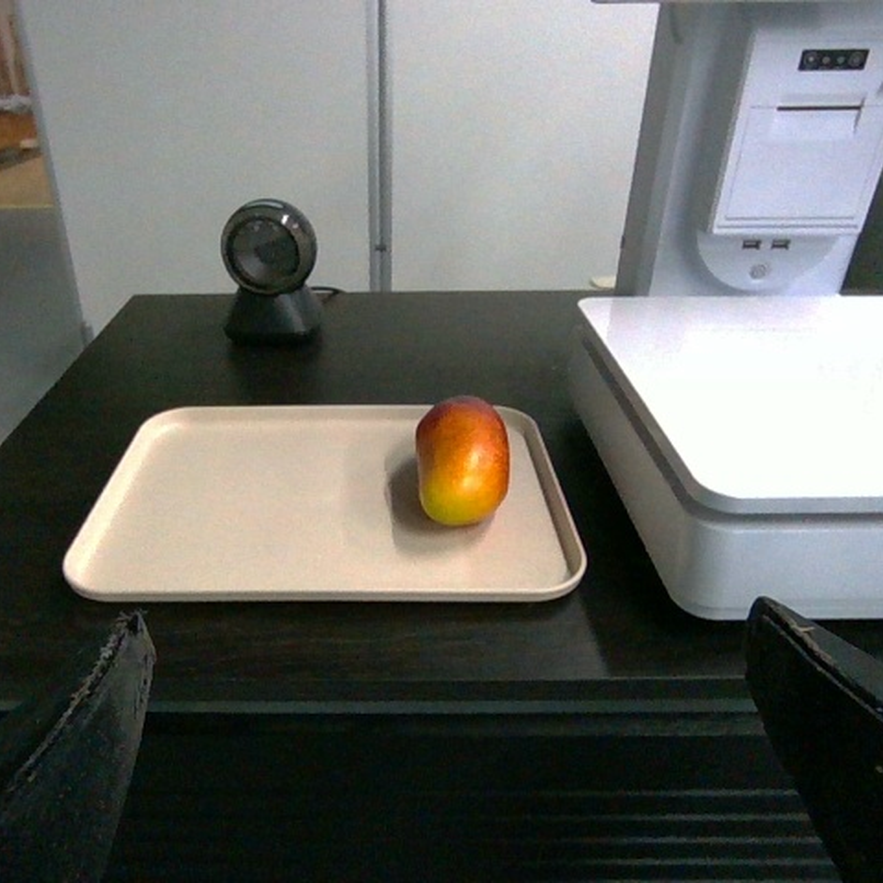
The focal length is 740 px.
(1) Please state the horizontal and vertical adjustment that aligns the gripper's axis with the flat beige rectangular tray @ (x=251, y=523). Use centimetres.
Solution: Go 9.0 centimetres to the left and 20.8 centimetres down.
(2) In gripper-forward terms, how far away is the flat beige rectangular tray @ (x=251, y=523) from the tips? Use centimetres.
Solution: About 31.3 centimetres.
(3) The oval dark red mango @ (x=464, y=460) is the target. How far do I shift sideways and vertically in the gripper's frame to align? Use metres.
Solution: The sideways and vertical offset from the gripper's axis to the oval dark red mango @ (x=464, y=460) is 0.044 metres to the right and 0.158 metres down.
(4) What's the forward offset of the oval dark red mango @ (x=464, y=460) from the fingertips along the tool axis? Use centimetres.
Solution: About 30.8 centimetres.
